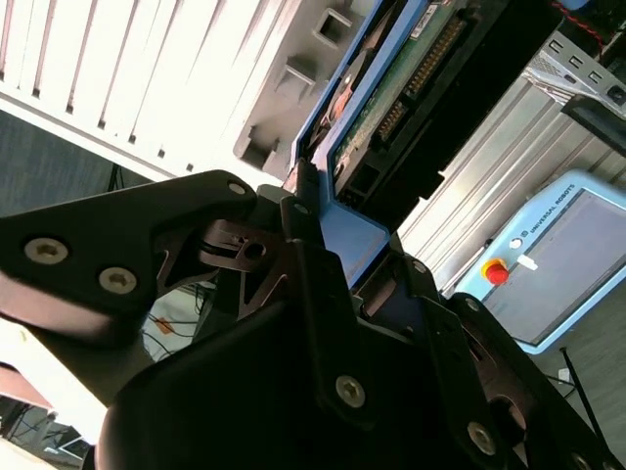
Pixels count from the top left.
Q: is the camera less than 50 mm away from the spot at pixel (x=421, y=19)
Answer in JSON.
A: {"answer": false}
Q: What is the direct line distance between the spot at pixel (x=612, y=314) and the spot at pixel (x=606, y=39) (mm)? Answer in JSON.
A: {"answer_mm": 1903}
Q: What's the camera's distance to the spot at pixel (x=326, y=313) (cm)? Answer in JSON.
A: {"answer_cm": 7.9}
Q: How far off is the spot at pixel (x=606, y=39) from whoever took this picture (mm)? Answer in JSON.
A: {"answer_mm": 371}
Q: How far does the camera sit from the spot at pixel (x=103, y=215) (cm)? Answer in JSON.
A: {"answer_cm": 7.9}
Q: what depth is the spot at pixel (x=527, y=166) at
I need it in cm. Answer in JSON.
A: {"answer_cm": 52.1}
